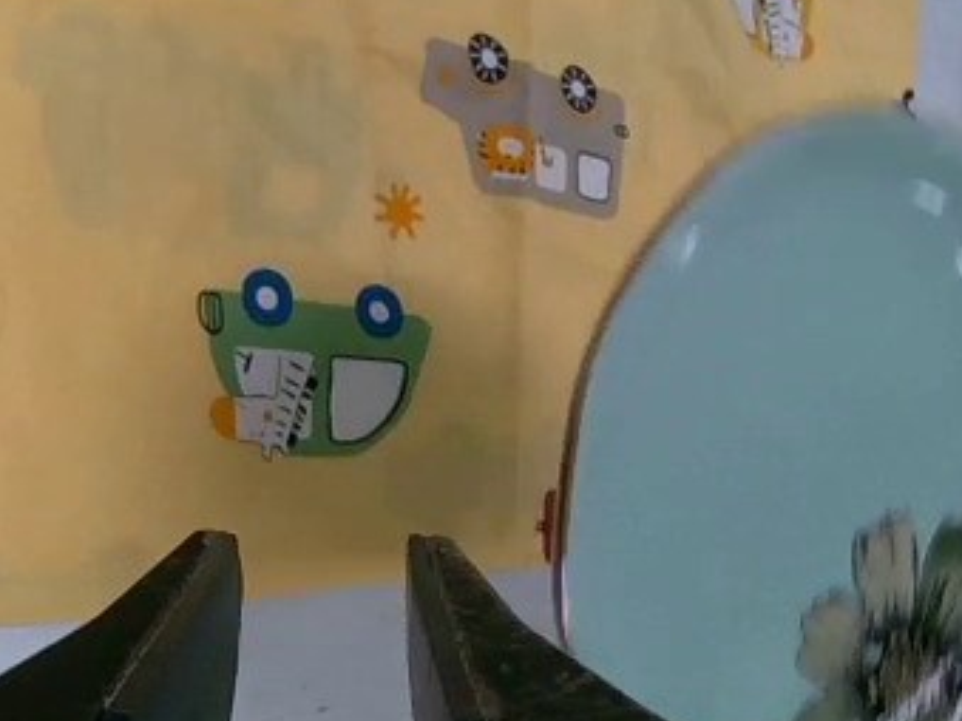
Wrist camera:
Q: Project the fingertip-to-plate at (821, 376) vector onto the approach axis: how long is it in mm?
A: 123
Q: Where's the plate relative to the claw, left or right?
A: right
